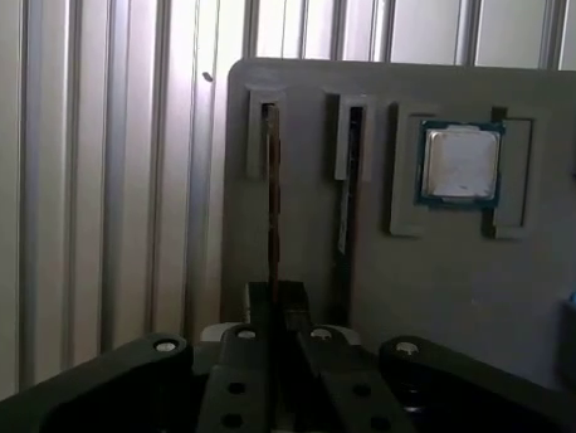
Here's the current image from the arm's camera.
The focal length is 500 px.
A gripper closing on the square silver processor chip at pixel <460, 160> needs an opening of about 32 mm.
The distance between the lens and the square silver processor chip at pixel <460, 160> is 211 mm.
